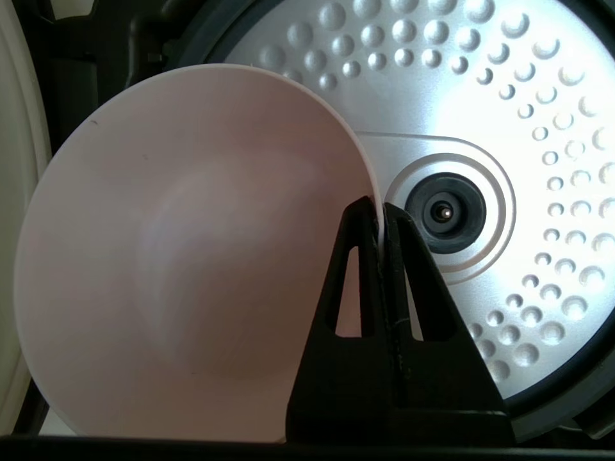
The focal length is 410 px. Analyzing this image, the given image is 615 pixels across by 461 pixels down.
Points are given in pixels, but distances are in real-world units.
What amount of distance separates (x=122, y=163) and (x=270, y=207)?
0.06 meters

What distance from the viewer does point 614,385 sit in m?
0.18

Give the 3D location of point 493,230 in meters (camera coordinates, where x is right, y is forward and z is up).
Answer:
(0.084, 0.181, 0.000)

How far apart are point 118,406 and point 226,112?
0.12 meters

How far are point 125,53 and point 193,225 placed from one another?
8.2 cm

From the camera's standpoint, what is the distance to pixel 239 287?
0.619 ft

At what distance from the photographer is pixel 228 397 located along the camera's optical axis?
7.07 inches

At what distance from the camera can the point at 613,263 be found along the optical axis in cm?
17.6

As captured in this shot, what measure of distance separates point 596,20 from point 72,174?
223 millimetres

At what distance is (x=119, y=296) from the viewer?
0.18 m

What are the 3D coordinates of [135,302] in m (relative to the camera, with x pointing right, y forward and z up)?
(-0.076, 0.187, -0.032)

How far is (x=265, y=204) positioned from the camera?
0.605 feet

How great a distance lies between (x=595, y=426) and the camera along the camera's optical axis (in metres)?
0.18

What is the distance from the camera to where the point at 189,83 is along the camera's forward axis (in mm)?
157

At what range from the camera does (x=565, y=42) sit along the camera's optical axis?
0.17m

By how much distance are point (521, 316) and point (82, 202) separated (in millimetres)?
198

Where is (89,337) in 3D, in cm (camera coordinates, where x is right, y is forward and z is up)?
(-8.7, 16.9, -4.3)

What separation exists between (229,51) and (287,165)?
0.202 ft
